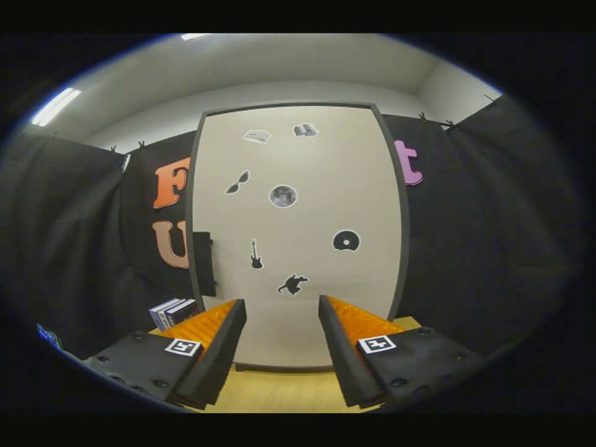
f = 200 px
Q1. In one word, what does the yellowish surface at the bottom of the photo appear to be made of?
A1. Wood

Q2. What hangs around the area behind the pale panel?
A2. Black fabric curtains hang around the area.

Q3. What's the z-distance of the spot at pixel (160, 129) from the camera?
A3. 105.3 centimeters

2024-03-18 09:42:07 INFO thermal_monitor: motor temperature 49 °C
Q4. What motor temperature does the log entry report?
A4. The log entry reports a motor temperature of 49 °C.

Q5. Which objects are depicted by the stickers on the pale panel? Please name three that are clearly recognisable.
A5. Sunglasses, a guitar, a disc

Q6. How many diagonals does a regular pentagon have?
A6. A regular pentagon has five diagonals.

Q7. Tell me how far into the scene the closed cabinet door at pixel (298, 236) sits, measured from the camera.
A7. 30.8 centimeters

